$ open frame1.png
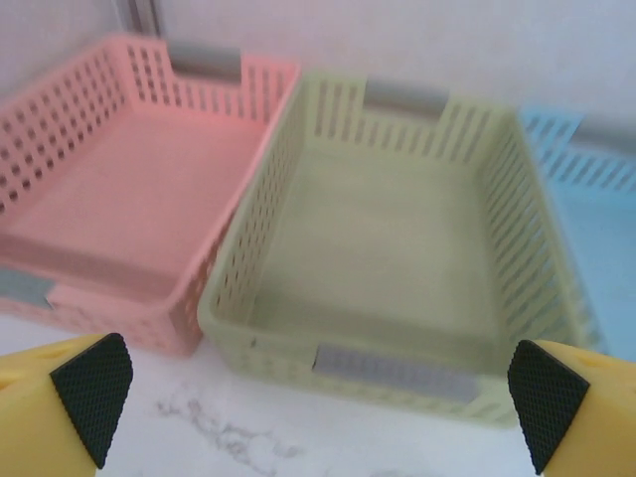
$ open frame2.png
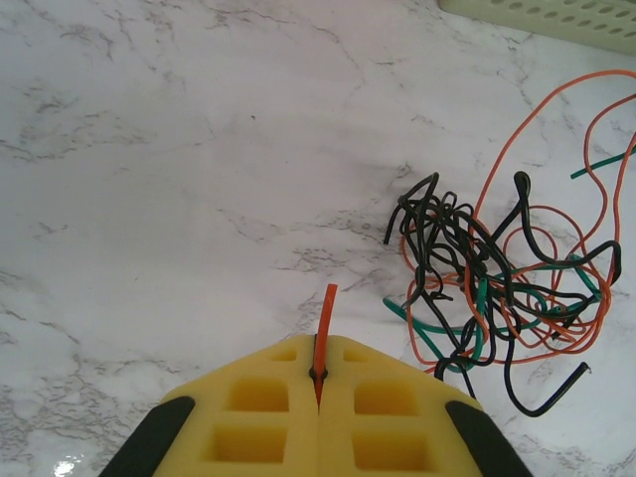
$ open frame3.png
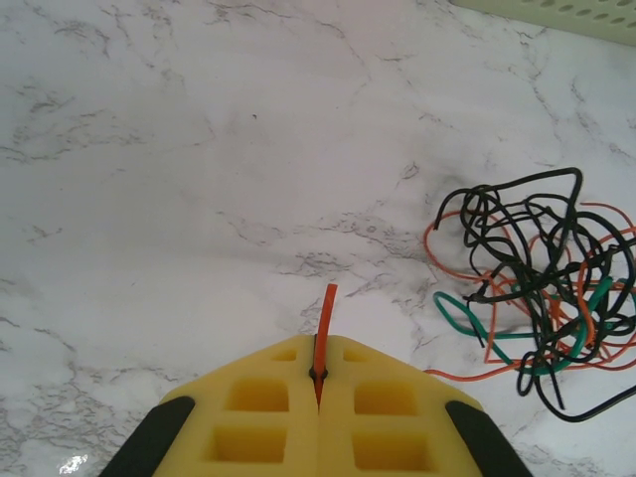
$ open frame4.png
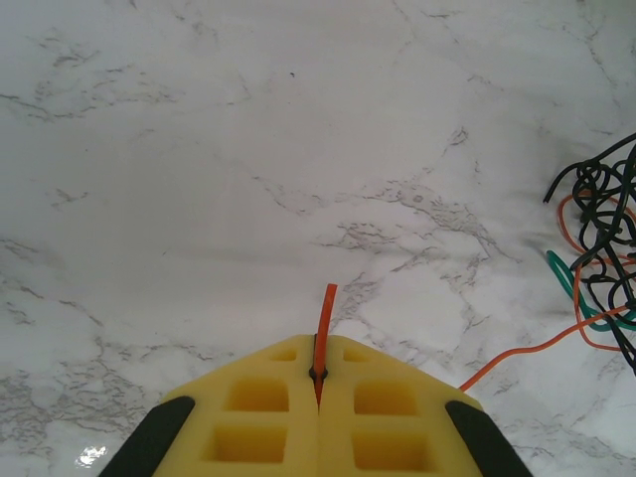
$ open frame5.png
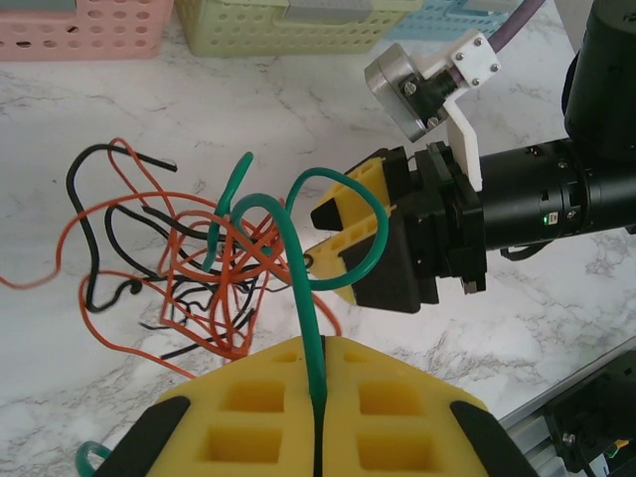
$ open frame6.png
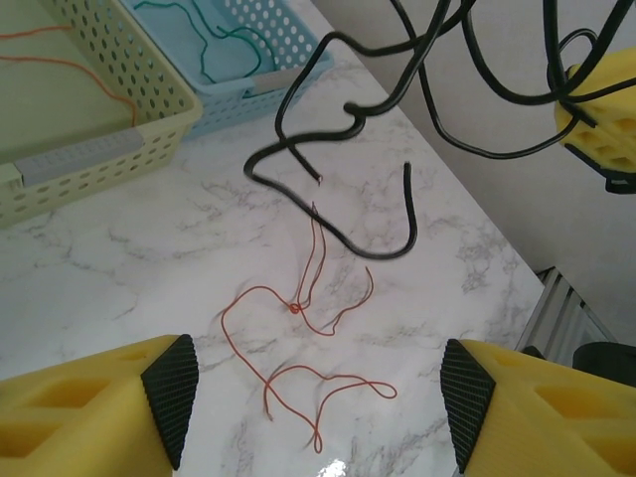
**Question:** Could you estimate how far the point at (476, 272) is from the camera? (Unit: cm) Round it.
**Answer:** 54cm

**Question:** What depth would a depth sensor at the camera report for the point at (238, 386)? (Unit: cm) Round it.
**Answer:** 31cm

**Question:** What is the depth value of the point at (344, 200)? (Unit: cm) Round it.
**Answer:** 48cm

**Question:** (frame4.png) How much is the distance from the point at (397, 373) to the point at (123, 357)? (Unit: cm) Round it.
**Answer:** 14cm

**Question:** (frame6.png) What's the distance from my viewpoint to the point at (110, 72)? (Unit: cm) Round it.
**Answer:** 37cm

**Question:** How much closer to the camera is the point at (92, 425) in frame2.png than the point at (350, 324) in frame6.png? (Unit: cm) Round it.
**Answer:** 21cm

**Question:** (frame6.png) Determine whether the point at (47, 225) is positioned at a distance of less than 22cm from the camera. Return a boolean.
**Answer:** false

